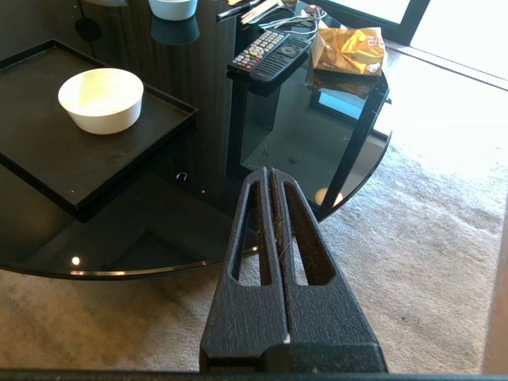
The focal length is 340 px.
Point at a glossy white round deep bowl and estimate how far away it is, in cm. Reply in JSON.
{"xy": [101, 93], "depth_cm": 54.7}
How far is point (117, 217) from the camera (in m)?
0.424
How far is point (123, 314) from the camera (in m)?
0.786
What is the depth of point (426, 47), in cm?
175.2
